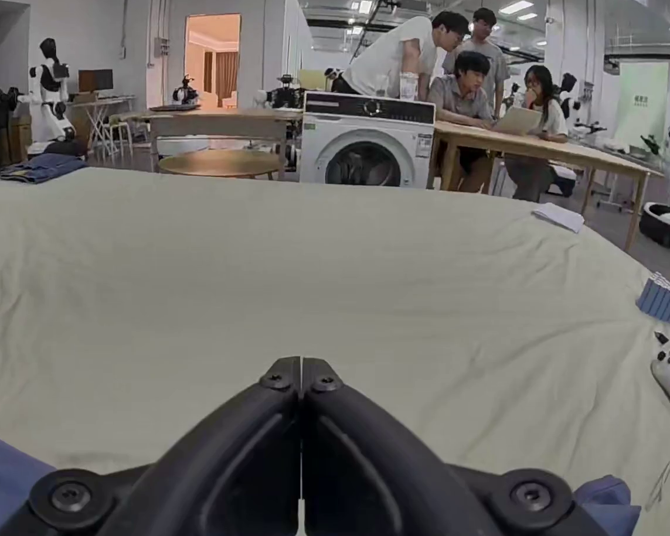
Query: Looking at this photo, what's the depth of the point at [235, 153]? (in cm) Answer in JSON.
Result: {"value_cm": 198.8}
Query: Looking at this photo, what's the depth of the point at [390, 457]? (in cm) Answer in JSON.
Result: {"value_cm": 7.3}
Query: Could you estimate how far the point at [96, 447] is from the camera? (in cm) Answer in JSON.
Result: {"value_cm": 20.4}
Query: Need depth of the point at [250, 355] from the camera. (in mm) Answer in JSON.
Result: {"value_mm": 337}
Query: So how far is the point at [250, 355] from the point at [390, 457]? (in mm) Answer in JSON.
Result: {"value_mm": 286}
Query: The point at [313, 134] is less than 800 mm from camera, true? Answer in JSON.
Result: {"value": false}
